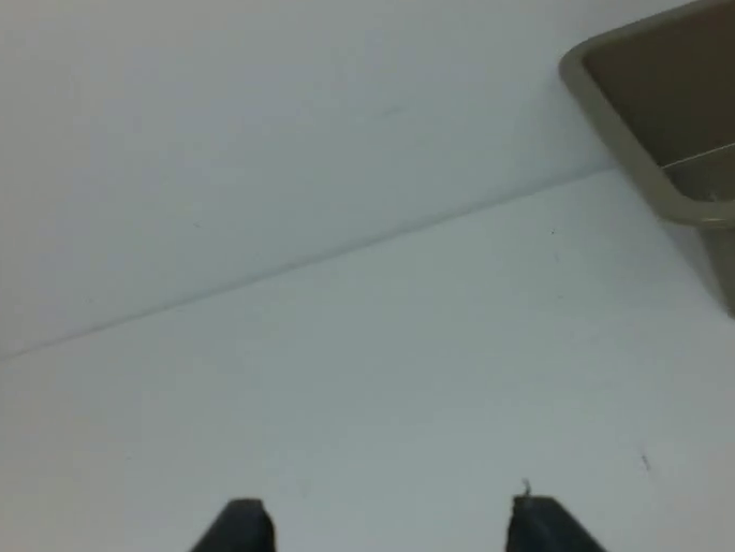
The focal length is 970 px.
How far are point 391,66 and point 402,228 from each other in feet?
0.368

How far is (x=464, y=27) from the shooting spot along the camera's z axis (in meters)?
0.591

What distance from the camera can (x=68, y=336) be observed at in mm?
669

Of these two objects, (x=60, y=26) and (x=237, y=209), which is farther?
(x=237, y=209)

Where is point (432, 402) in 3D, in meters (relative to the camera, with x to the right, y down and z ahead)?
(0.034, 0.066, 0.505)

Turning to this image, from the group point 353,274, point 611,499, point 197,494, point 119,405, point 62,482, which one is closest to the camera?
point 611,499

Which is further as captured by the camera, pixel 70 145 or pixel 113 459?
pixel 70 145

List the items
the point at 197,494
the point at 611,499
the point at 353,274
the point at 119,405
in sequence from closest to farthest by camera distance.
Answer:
the point at 611,499
the point at 197,494
the point at 119,405
the point at 353,274

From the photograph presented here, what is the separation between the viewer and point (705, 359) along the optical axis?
47.4 cm

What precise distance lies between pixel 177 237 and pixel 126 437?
0.145 metres

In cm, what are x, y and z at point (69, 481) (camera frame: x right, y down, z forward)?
(-16.7, 11.5, 53.8)

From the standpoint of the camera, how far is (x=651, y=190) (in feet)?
1.455

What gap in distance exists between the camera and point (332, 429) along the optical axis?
0.510 meters

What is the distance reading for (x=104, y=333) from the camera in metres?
0.657

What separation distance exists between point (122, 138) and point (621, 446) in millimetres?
348

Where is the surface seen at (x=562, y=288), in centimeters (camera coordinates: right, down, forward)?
(11.2, 0.7, 55.4)

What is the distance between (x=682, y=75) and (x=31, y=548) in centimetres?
45.6

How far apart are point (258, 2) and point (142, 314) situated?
0.227m

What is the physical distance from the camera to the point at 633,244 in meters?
0.569

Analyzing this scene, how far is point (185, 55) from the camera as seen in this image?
57.7cm

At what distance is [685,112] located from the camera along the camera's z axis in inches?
23.66

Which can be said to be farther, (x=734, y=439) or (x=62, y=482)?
(x=62, y=482)

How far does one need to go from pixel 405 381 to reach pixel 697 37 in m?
0.268
